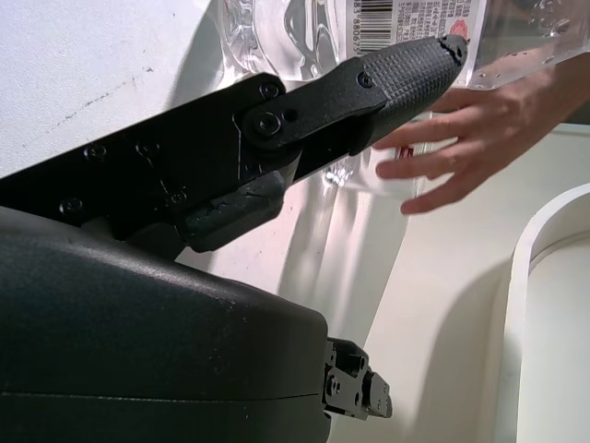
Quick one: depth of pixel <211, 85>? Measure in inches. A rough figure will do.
6in.
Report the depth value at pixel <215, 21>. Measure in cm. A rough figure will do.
15cm.
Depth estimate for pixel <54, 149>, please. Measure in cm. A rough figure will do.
11cm.
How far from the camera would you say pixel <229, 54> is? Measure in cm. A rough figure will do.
16cm.
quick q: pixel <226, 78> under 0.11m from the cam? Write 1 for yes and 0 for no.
0
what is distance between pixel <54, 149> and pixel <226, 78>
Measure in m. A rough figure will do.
0.08m.
